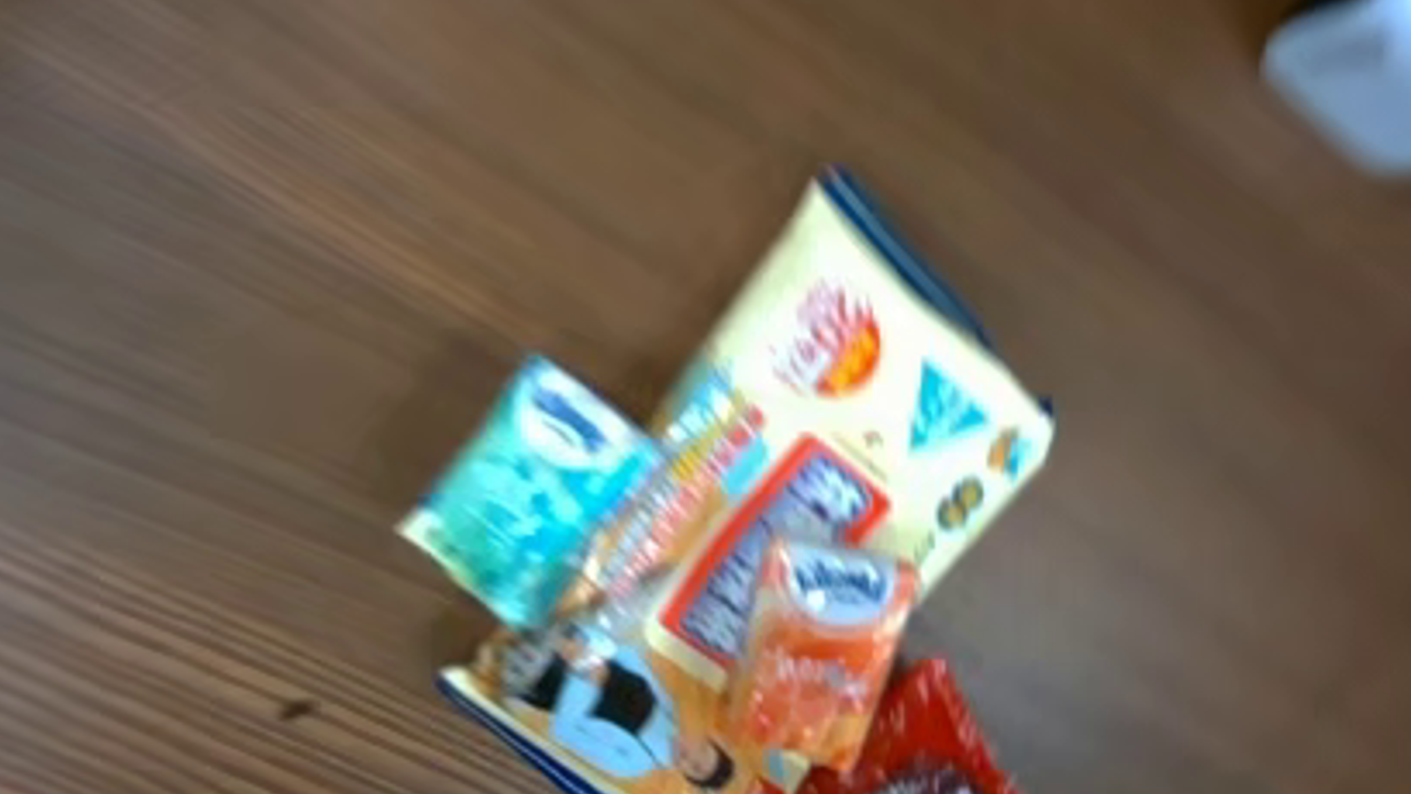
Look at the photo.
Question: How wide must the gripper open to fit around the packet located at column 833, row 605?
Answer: Roughly 0.047 m.

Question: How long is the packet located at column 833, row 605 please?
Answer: Roughly 0.072 m.

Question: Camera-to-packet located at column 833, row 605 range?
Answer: Roughly 0.366 m.

